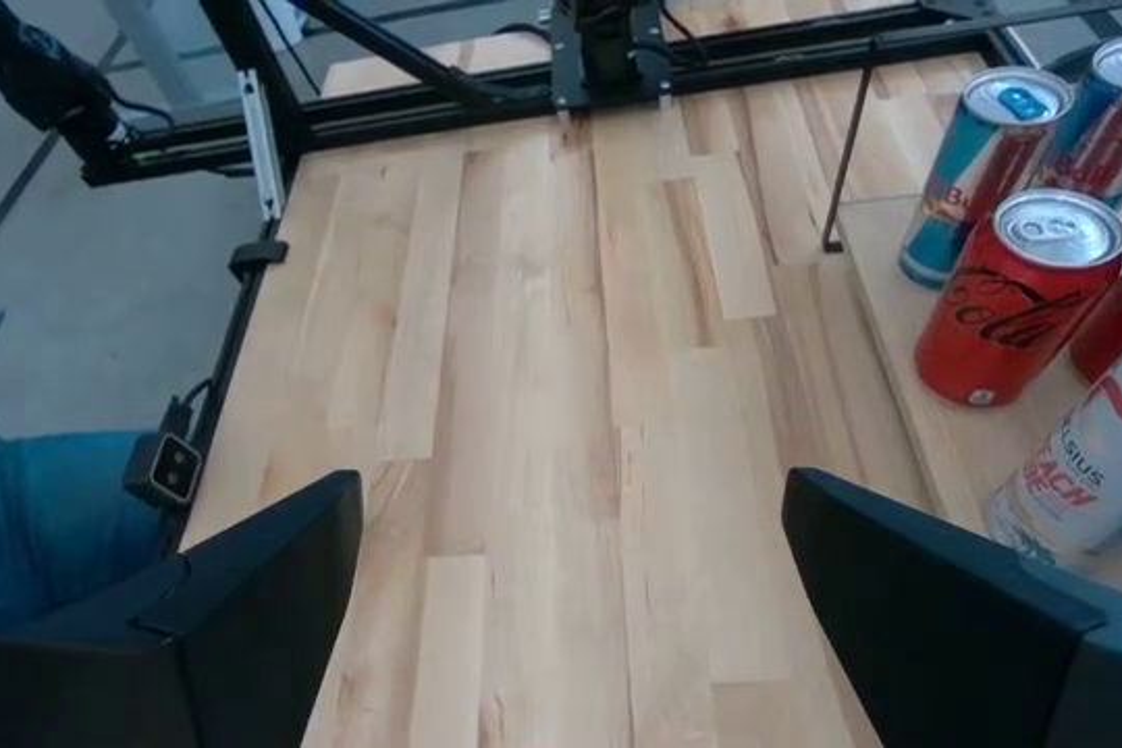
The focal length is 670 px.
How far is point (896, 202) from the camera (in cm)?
51.3
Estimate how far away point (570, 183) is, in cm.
66.4
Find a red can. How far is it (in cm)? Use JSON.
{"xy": [1044, 258], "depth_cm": 31.5}
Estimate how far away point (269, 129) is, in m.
0.72
